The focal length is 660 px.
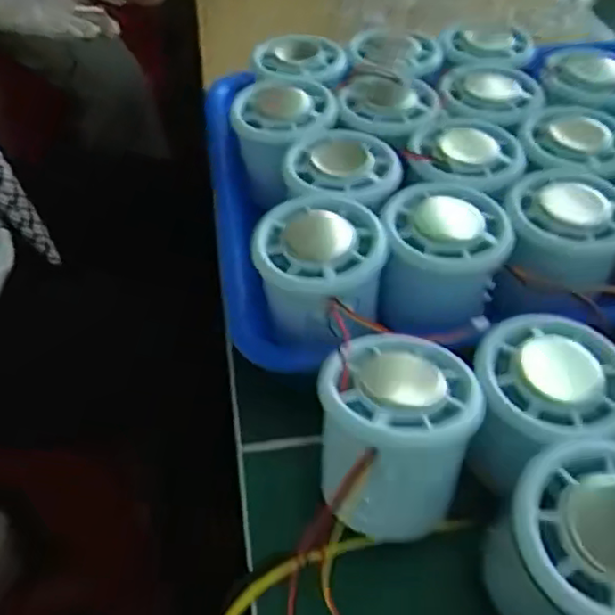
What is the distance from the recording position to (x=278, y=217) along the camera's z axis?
0.29 m

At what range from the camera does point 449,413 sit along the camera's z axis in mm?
222

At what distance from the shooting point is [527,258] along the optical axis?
0.931 feet

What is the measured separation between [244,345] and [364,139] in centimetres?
12.6

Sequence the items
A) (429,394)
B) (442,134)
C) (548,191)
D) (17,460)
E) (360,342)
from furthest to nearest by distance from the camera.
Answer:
1. (17,460)
2. (442,134)
3. (548,191)
4. (360,342)
5. (429,394)

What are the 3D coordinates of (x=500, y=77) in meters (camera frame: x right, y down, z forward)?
(0.112, -0.133, 0.379)

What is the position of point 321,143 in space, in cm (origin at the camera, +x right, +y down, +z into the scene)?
(0.7, -8.2, 32.9)

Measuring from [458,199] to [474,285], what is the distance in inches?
1.64

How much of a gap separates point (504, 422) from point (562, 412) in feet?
0.07

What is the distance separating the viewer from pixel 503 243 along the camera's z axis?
0.910ft

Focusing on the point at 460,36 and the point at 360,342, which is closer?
the point at 360,342

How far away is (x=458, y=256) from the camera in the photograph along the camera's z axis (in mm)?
272

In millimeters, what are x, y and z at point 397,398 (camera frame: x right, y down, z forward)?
(31, 31, 226)

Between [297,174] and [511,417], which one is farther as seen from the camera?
[297,174]

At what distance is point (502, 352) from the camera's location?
24.7 centimetres

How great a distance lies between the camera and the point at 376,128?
337 mm

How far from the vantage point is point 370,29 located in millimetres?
402

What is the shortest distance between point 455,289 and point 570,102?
0.15 m

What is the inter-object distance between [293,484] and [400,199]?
0.14 m

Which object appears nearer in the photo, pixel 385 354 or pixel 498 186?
pixel 385 354

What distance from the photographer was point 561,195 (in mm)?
296

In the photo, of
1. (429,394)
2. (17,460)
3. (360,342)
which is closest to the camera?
(429,394)

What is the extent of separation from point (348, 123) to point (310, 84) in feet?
0.13
